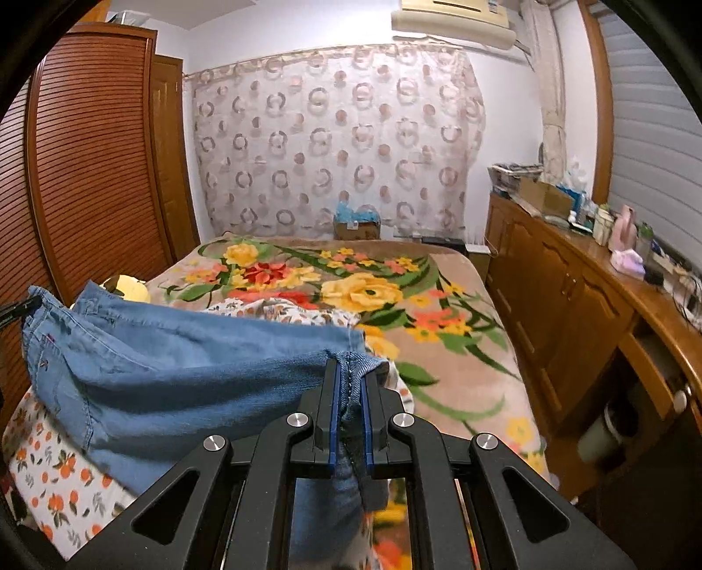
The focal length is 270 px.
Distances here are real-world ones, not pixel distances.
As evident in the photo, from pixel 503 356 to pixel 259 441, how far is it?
0.575 m

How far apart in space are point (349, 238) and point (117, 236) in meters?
1.324

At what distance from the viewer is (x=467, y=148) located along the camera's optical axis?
1531 millimetres

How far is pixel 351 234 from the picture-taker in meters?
1.701

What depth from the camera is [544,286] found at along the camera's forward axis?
106.8 cm

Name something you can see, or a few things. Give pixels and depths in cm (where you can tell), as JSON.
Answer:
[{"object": "wooden cabinet", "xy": [583, 307], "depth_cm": 77.8}, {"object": "orange-print cloth", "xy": [57, 478]}, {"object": "pants", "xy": [175, 377]}]

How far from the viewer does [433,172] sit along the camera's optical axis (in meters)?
1.651

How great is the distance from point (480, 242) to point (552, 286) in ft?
3.076

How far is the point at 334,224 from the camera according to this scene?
1885mm

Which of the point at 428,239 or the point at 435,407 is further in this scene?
the point at 428,239

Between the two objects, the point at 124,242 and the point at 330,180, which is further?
the point at 330,180

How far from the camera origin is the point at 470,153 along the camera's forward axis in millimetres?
1549

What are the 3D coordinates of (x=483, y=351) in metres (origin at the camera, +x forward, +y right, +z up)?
(0.529, 0.284, -0.108)

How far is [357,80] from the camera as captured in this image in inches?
54.44

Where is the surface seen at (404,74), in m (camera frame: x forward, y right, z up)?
(1.321, 0.360, 1.476)

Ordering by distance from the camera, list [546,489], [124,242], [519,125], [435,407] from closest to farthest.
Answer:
[546,489], [435,407], [124,242], [519,125]

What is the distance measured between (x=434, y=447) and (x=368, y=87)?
1963 mm

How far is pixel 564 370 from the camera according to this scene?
84.4cm
